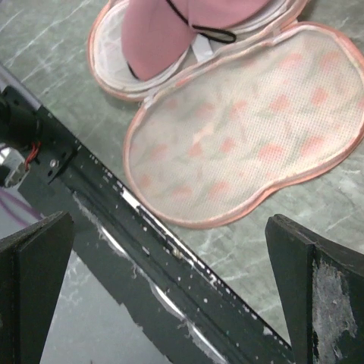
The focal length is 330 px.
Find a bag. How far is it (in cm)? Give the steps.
Position in the image: (249, 125)
Edge pixels: (213, 59), (282, 188)
Size in pixels = sqrt((282 - 213)^2 + (188 - 59)^2) = 146 px
Actual size ≈ 18.7 cm
Distance from the camera = focal length * actual size / size in pixels = 330 * 18.7 / 146 = 42.3 cm
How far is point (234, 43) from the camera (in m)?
0.411
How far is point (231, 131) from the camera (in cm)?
41.6
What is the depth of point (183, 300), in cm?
39.8
